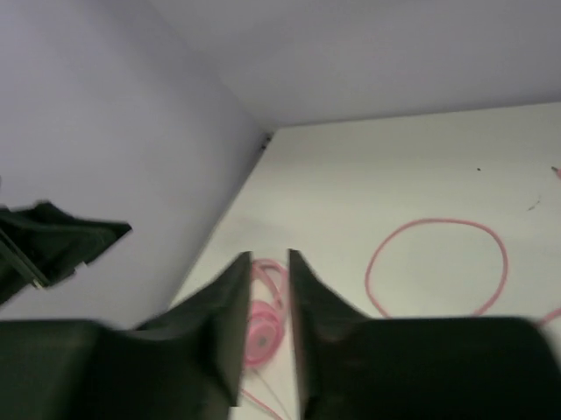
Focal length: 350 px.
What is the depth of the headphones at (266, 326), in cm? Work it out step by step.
True span ≈ 19.5 cm
Edges: (263, 363), (272, 260)
Span in the image = √((272 - 263)² + (363 - 260)²) = 103 px
Distance = focal length × true span / span in the image = 350 × 19.5 / 103 = 66.3 cm
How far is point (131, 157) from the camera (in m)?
0.78
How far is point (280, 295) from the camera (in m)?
0.63
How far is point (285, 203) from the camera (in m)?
0.77
